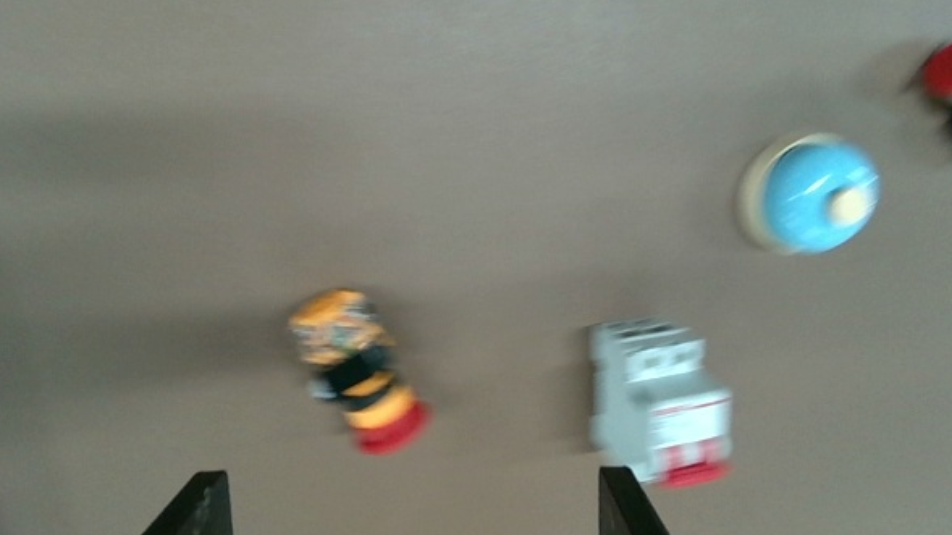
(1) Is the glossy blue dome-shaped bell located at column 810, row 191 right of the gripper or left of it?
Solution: right
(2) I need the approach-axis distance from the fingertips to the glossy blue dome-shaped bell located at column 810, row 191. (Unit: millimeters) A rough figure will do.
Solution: 156 millimeters
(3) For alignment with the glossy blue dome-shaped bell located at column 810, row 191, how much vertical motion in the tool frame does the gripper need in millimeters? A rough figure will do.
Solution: up: 72 millimeters
